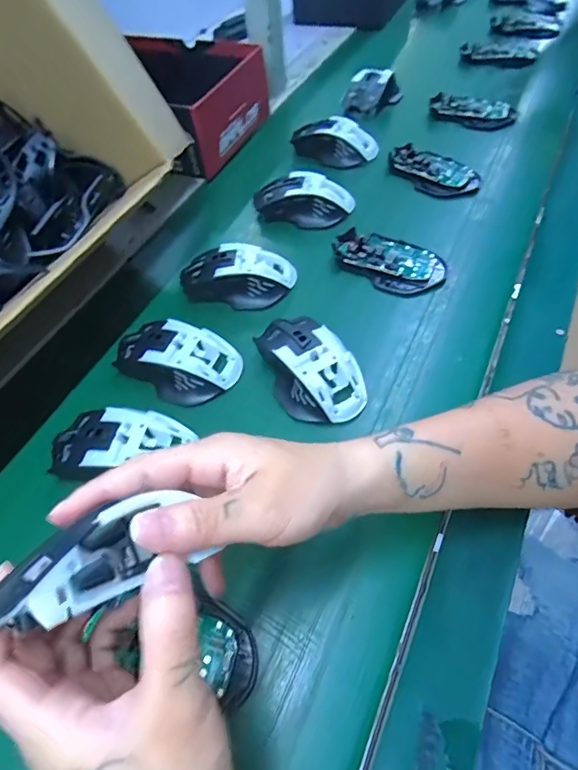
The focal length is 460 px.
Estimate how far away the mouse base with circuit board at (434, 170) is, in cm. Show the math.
Endpoints: (388, 157), (478, 190)
Actual span ≈ 11.8 cm
Span in the image = √((478 - 388)² + (190 - 157)²) = 96 px
Distance from the camera = focal length · actual span / span in the image = 460 · 11.8 / 96 = 56.5 cm
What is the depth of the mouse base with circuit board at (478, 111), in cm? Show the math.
Endpoints: (428, 106), (516, 119)
Actual span ≈ 12.4 cm
Span in the image = √((516 - 428)² + (119 - 106)²) = 89 px
Distance from the camera = focal length · actual span / span in the image = 460 · 12.4 / 89 = 64.1 cm
